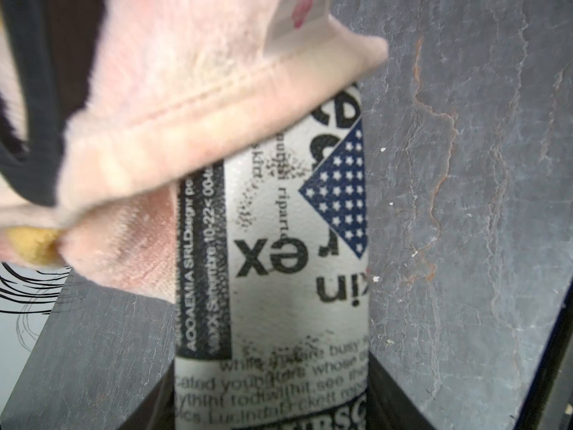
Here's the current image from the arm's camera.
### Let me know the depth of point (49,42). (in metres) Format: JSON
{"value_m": 0.051}

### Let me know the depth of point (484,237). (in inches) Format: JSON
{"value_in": 8.0}

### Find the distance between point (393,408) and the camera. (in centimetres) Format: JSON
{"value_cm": 6.1}

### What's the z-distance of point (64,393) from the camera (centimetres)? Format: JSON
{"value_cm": 41.8}

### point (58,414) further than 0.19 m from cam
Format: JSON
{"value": true}

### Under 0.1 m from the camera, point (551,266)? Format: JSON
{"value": false}

